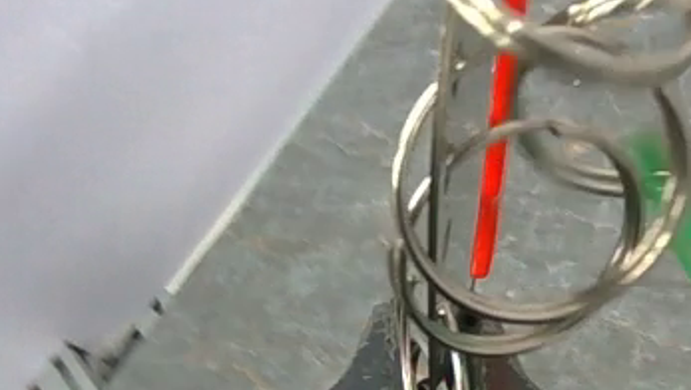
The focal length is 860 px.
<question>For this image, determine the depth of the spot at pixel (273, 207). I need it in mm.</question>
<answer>694 millimeters.</answer>
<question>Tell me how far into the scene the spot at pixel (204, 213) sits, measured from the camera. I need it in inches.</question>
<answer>31.8 inches.</answer>
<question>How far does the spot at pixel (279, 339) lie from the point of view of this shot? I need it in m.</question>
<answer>0.606 meters.</answer>
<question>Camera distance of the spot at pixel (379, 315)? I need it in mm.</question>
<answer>559 millimeters.</answer>
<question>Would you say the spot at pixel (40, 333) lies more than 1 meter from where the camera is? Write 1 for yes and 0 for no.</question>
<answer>0</answer>
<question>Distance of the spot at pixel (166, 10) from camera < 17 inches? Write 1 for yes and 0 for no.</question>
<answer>0</answer>
